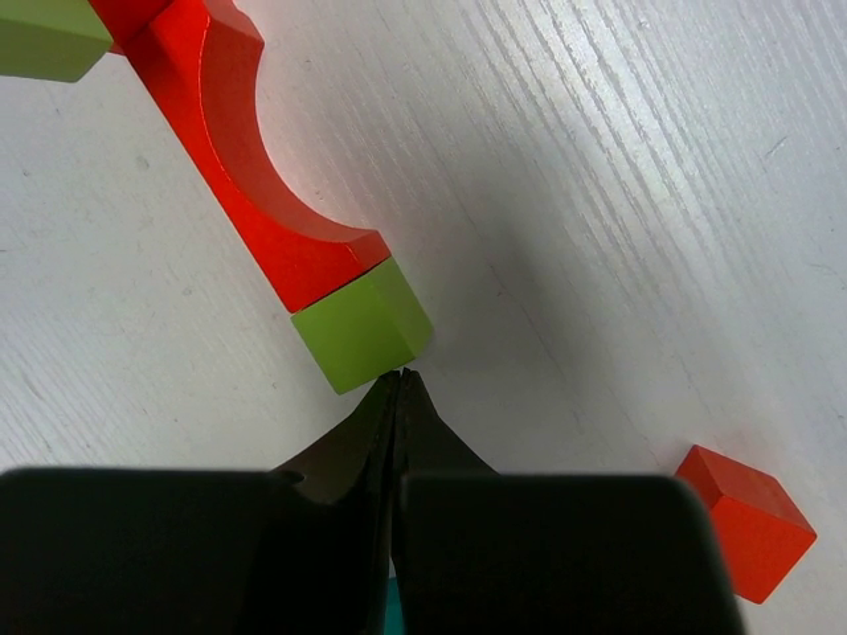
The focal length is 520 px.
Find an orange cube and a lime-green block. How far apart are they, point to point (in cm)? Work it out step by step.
Orange cube: pixel (762, 532), depth ~ 12.7 cm
Lime-green block: pixel (368, 327), depth ~ 13.2 cm
Gap in the image plane ~ 11.1 cm
Depth gap = 13.2 - 12.7 = 0.5 cm
Total distance = sqrt(gap in the image plane**2 + depth gap**2) = sqrt(11.1**2 + 0.5**2) = 11.1 cm
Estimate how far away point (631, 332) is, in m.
0.144
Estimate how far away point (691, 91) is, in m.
0.123
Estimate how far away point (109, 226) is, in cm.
16.6
